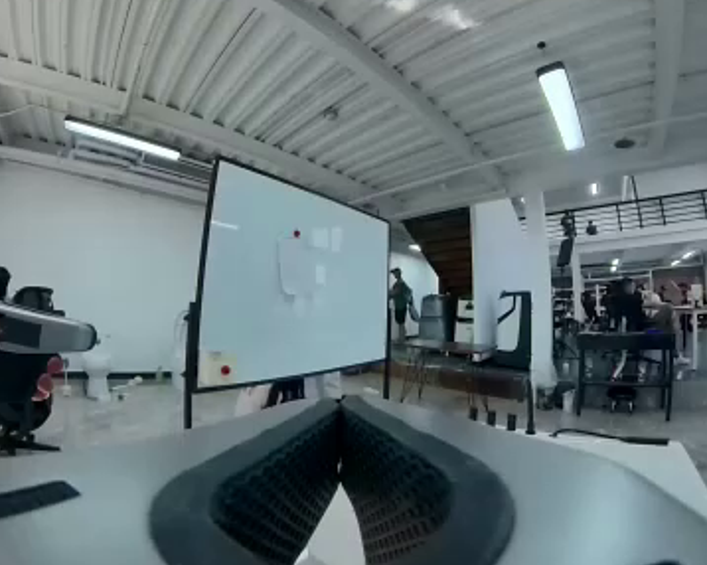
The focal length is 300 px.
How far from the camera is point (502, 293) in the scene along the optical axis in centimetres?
420.1

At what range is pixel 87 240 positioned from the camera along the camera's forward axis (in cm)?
306.0

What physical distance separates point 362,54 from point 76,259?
13.259 feet

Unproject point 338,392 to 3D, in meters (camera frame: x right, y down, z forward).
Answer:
(-0.140, 1.076, 2.885)

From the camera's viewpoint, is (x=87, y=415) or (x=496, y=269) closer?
(x=87, y=415)

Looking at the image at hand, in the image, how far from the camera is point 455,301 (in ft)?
17.64

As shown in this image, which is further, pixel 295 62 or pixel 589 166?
pixel 589 166

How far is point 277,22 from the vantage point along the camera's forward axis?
4.901ft

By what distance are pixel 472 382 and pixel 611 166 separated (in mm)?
3252

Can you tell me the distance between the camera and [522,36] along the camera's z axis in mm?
1488

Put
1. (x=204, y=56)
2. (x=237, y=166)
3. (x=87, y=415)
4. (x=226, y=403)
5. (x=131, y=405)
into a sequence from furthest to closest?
(x=226, y=403) → (x=131, y=405) → (x=87, y=415) → (x=204, y=56) → (x=237, y=166)

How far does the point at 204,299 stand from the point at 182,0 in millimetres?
1873

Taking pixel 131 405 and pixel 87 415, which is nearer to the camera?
pixel 87 415

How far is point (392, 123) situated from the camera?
107.04 inches

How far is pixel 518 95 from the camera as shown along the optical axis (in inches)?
83.87

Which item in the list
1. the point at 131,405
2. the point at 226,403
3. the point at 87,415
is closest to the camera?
the point at 87,415

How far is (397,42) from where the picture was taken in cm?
167.3

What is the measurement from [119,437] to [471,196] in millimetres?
4890

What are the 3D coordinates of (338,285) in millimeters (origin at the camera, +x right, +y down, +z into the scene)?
(-79, 17, 1599)

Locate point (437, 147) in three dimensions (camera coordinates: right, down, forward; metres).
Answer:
(0.973, -1.527, 3.150)

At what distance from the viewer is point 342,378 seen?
15.386 ft

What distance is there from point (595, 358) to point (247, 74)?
4696mm

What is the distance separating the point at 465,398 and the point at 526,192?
2804mm
